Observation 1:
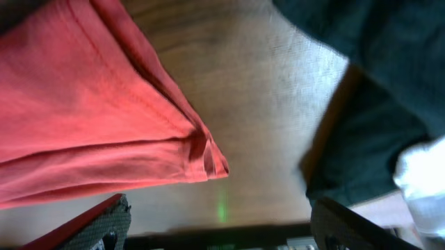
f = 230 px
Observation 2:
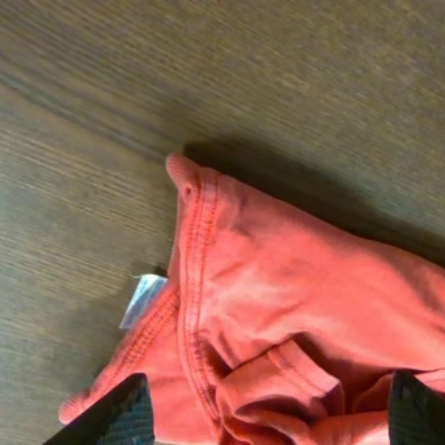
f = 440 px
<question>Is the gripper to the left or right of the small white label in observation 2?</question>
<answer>right</answer>
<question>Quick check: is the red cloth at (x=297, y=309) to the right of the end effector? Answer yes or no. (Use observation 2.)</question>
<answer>Yes.</answer>
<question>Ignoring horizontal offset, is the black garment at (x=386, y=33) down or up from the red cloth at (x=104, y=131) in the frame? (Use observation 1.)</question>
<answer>up</answer>
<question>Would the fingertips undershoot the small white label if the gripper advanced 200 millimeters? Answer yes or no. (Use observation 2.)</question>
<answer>No.</answer>
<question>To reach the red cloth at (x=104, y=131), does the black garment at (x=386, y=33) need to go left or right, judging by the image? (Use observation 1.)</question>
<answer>left</answer>
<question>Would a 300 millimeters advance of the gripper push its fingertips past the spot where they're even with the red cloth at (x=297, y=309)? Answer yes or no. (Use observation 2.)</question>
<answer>Yes.</answer>
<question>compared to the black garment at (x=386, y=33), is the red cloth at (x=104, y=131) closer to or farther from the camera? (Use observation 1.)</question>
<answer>farther</answer>
